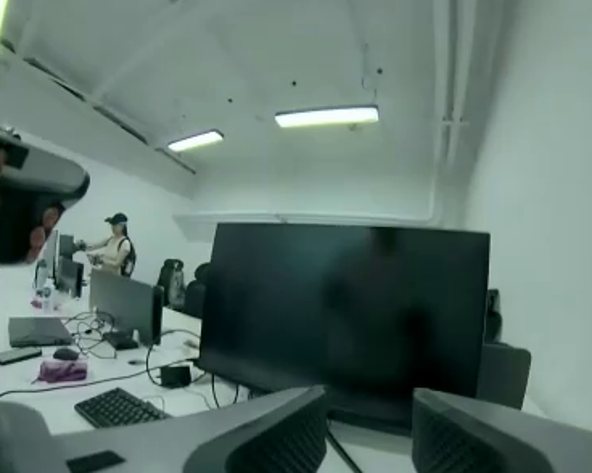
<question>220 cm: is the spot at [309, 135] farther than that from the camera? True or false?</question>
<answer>true</answer>
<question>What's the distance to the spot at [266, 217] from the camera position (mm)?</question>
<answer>About 4146 mm from the camera.</answer>
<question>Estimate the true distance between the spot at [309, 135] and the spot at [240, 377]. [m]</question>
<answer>Roughly 3.894 m in a straight line.</answer>
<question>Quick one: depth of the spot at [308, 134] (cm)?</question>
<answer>Looks like 386.7 cm.</answer>
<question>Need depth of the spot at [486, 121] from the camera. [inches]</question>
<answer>The spot at [486, 121] sits about 73.1 in away.</answer>
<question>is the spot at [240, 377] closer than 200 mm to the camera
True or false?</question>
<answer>false</answer>
